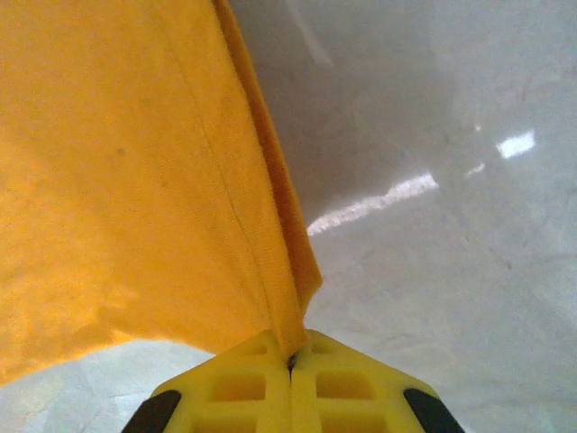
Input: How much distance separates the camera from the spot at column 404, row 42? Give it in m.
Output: 0.093 m.
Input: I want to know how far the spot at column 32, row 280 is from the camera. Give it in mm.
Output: 177 mm.
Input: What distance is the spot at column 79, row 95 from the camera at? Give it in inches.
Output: 4.7 in.
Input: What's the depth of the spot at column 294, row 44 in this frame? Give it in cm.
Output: 9.8 cm.
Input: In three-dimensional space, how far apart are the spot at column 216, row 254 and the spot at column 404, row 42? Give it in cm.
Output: 9.9 cm.
